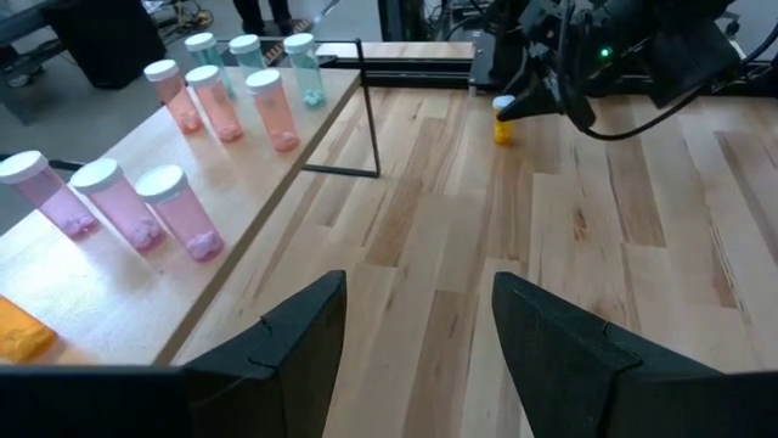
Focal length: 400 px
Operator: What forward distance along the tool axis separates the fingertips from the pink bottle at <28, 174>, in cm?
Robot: 14.1
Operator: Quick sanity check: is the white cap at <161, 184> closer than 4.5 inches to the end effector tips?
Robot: No.
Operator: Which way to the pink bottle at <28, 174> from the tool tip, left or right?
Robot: left
